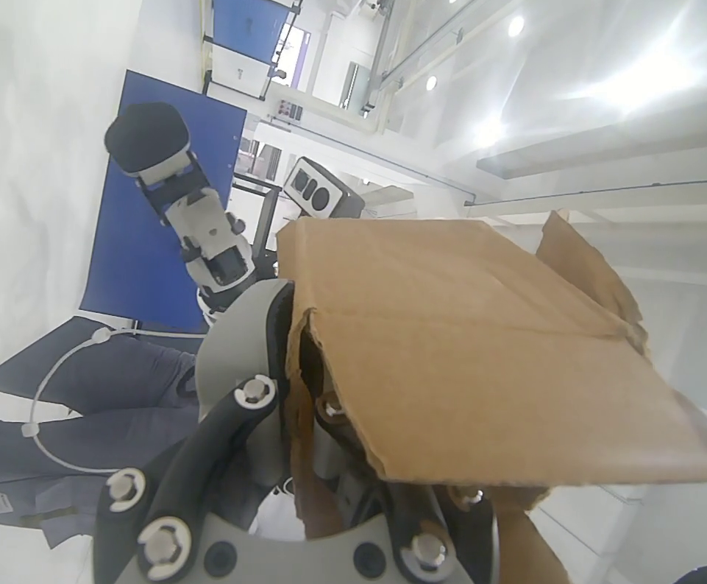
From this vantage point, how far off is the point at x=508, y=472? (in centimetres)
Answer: 7.3
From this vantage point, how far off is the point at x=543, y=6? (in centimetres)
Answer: 454.0
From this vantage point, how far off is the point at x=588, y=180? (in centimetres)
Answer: 523.1
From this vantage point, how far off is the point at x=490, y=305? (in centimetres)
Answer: 11.7
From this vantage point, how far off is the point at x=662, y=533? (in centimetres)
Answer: 397.1
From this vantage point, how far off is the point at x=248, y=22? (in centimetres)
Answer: 419.5
